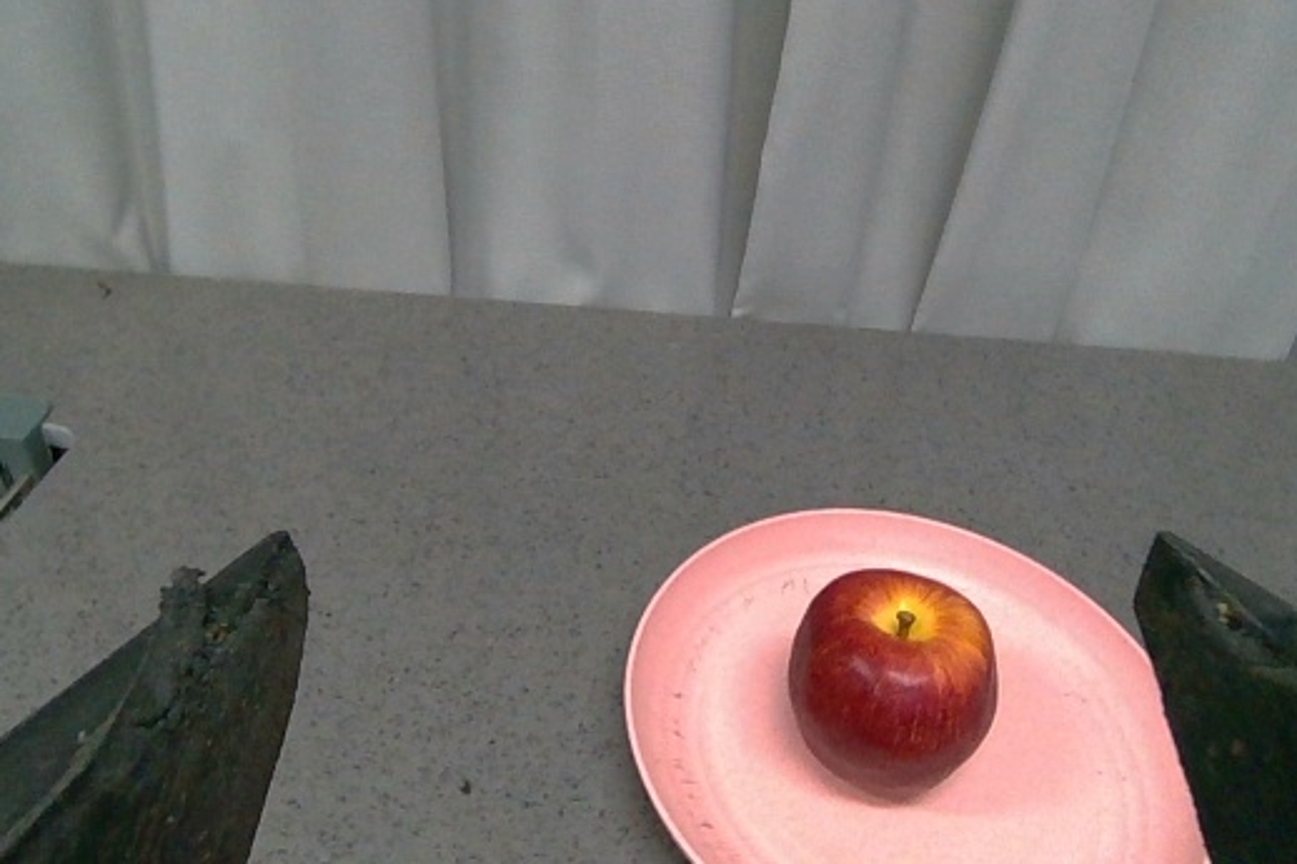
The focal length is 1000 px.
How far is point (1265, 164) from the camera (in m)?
0.620
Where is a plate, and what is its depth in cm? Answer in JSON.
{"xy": [1057, 855], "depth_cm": 37.1}
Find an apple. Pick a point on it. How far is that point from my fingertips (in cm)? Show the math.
Where the fingertips would meet: pixel (721, 564), depth: about 10.2 cm
Apple: pixel (890, 662), depth: about 35.7 cm
Ahead = object depth - fingertip depth = 35.7 - 10.2 = 25.5 cm
Right of the fingertips: about 8.6 cm
Down from the fingertips: about 8.2 cm
Total distance = sqrt(ahead^2 + right^2 + down^2) = sqrt(25.5^2 + 8.6^2 + 8.2^2) = 28.1 cm
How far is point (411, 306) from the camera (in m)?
0.703
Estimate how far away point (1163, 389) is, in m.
0.661
